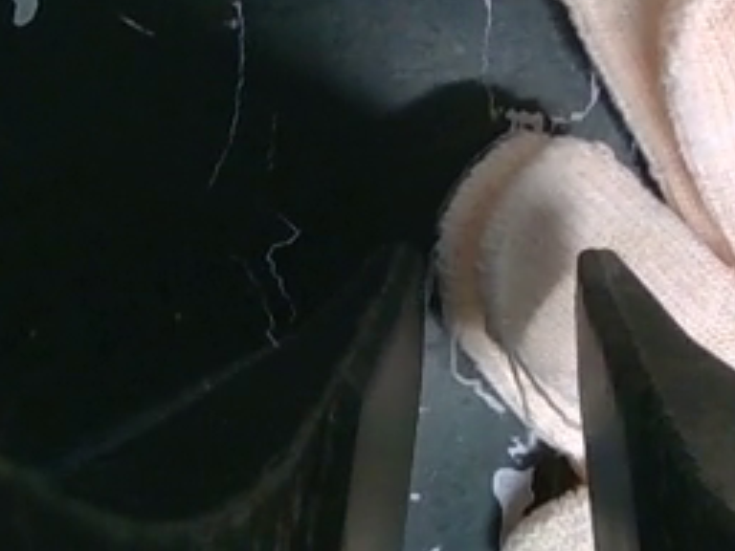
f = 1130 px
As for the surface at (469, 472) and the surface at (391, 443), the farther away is the surface at (469, 472).
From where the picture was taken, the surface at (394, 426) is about 11 cm away.
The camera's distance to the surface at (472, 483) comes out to 17 cm.
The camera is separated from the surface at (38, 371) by 14 cm.
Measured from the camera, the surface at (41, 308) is 14 cm away.
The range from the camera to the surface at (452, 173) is 15 cm.
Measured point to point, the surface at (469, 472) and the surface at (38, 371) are 7 cm apart.
